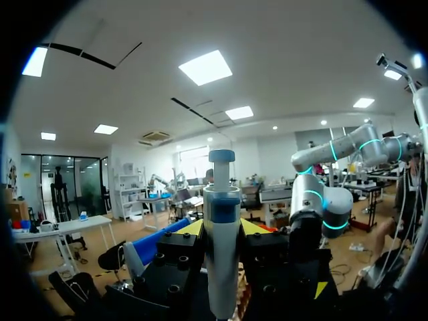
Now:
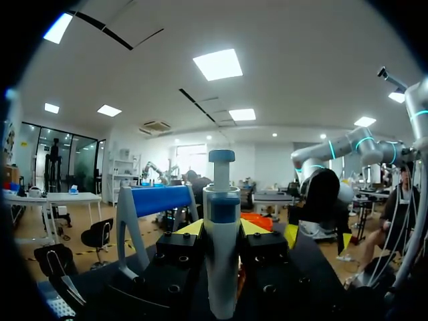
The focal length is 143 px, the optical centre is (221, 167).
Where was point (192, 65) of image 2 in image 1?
[179, 73]
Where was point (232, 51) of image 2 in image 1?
[217, 52]
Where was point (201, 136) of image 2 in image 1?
[202, 139]
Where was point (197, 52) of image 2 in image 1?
[181, 59]
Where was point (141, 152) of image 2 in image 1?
[144, 163]
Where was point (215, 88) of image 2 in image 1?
[207, 92]
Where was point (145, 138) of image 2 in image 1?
[146, 149]
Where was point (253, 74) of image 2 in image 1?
[243, 73]
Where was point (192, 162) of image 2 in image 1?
[197, 165]
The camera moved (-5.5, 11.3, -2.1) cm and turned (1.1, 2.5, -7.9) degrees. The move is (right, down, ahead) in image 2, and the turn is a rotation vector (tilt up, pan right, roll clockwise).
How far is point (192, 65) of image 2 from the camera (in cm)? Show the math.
Same point in image 1: (179, 73)
Lens distortion: too large to triangulate
Depth: about 168.5 cm
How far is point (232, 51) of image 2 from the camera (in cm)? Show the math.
Same point in image 1: (217, 52)
Lens distortion: too large to triangulate
Depth: about 134.5 cm
